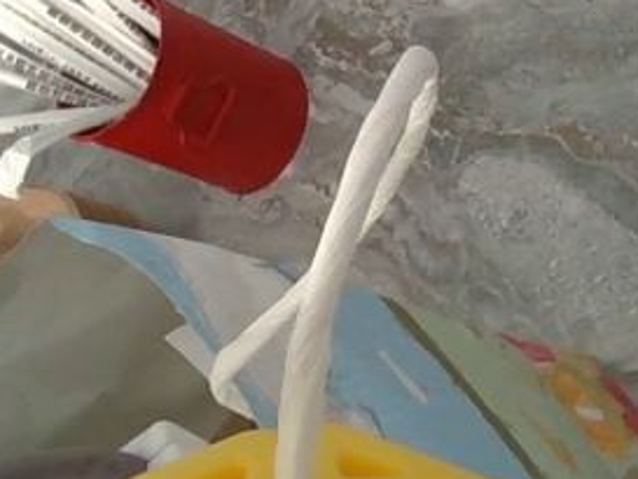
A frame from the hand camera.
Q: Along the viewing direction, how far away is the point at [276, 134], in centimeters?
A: 53.4
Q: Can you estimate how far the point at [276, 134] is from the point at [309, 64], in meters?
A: 0.055
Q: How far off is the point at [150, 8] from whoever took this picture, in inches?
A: 19.9
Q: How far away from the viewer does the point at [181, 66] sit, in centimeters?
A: 47.4
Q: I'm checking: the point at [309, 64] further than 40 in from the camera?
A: no
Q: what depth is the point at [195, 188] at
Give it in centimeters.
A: 60.5
